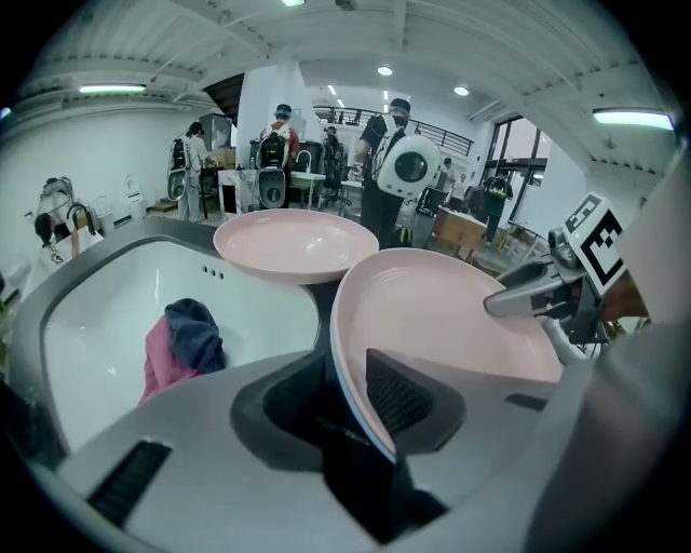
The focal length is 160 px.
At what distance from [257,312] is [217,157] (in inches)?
139.74

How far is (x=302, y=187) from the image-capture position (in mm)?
2094

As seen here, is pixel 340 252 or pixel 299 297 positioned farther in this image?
pixel 340 252

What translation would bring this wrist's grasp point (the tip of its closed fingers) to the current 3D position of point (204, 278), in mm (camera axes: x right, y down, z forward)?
(-248, -43, 121)

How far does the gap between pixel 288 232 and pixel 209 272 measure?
0.521 feet

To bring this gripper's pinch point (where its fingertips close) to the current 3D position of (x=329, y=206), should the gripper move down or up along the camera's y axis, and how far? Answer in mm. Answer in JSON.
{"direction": "up", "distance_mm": 1147}

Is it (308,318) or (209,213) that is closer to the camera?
(308,318)

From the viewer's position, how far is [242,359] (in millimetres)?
202

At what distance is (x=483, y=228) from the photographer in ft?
5.512

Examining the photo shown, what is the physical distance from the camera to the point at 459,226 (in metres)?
1.754

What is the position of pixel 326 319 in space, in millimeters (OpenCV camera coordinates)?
(-17, 46, 155)

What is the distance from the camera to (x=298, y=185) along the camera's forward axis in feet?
6.697

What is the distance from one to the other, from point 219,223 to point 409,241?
2903 mm

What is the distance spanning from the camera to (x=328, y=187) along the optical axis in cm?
267.6

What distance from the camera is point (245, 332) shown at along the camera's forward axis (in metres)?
0.218

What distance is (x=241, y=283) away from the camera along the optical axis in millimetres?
220

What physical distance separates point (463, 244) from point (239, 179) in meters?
3.176

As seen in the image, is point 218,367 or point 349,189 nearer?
point 218,367

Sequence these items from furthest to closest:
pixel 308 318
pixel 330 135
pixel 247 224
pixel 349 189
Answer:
pixel 330 135
pixel 349 189
pixel 247 224
pixel 308 318

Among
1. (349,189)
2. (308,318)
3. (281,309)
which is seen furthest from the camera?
(349,189)

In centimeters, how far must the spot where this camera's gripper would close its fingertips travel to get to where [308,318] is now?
6.8

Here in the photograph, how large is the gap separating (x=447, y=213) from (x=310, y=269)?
7.030ft

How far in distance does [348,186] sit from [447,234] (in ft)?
4.630

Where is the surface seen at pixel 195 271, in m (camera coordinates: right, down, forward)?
(-0.261, -0.001, 0.229)

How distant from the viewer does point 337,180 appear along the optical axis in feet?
8.501

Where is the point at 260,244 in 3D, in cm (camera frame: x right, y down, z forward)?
(-13.6, -4.6, 24.9)
